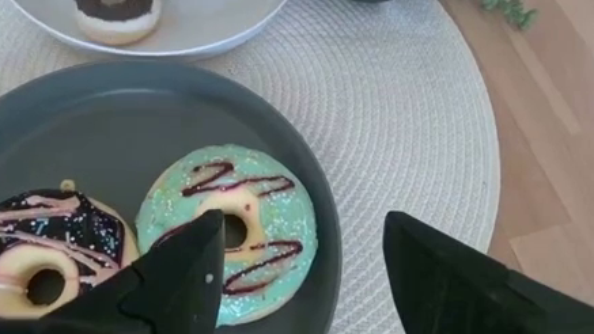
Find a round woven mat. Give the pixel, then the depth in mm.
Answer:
(404, 99), 286 mm

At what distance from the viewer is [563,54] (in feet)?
1.098

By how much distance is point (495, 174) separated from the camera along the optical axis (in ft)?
0.904

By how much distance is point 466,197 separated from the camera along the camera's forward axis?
265 millimetres

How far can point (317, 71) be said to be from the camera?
28.2 cm

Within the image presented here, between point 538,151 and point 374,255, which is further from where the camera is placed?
point 538,151

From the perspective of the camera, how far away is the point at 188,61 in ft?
0.845

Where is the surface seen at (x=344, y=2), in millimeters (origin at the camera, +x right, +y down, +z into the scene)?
(33, -117, 313)

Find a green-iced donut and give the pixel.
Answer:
[229, 232]

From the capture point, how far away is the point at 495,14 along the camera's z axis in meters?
0.339

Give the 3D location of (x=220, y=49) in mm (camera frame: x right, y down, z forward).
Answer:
(-45, -69, 255)

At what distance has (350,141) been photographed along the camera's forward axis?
0.265m

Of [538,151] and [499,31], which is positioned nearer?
[538,151]

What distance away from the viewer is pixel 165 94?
24.1 centimetres

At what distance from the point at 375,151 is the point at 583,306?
20.0 centimetres

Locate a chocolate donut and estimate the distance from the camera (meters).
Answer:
(34, 273), 0.178 meters

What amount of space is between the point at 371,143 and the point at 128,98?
0.143 m

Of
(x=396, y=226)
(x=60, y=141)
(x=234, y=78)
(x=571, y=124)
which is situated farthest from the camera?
(x=571, y=124)

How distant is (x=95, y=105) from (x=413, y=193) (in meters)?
0.185

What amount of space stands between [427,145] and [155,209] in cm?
16.7
